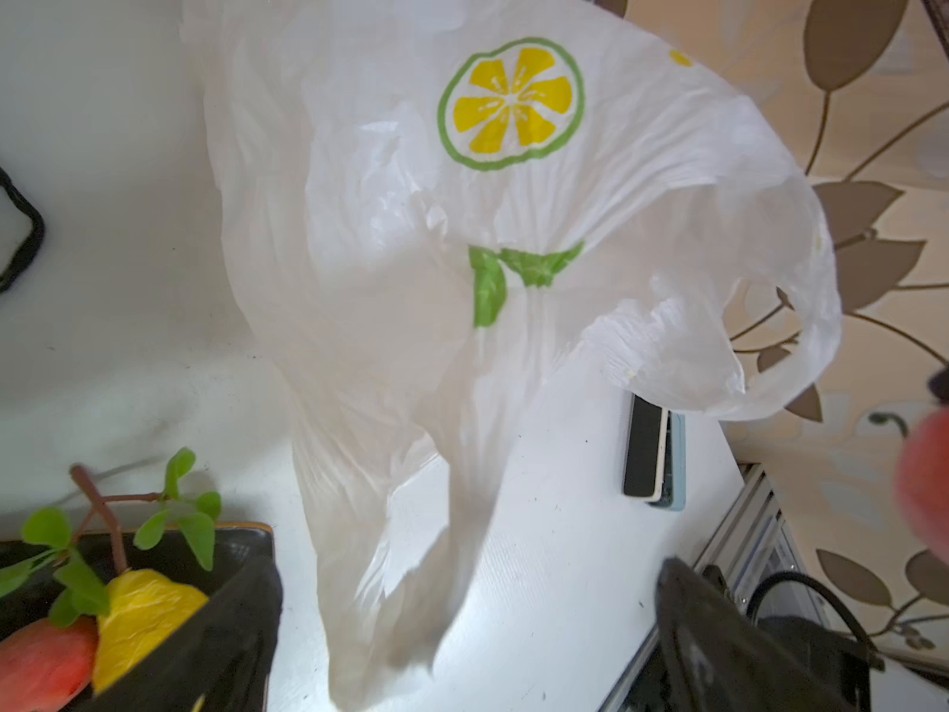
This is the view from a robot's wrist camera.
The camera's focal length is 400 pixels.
* **the small pink-red round fruit at (29, 676) sideways distance from gripper:** Left by 7.0 inches.
* **end effector lateral offset to the bag at (504, 188):** Right by 0.6 inches.
* **tool-frame up/down offset to the bag at (504, 188):** Up by 2.9 inches.
* **Gripper-view vertical move to the small pink-red round fruit at (29, 676):** Down.
